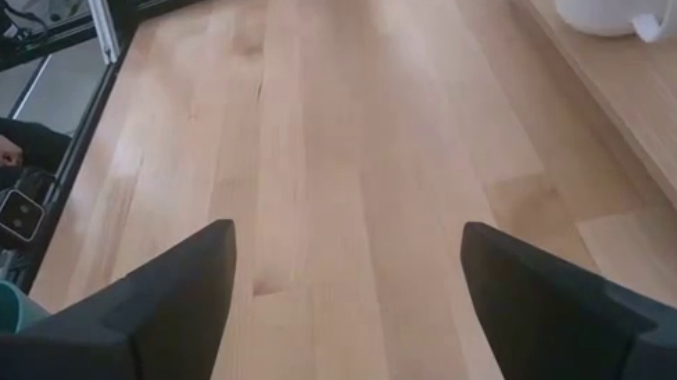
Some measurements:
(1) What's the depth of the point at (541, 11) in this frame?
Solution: The image puts the point at (541, 11) at a depth of 390 millimeters.
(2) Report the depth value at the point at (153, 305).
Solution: The estimated depth of the point at (153, 305) from the camera is 63 millimeters.
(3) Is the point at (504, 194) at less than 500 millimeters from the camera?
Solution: Yes
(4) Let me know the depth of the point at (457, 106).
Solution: Looking through the camera, the point at (457, 106) is about 410 millimeters away.
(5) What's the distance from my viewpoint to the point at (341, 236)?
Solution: The estimated depth of the point at (341, 236) from the camera is 357 millimeters.
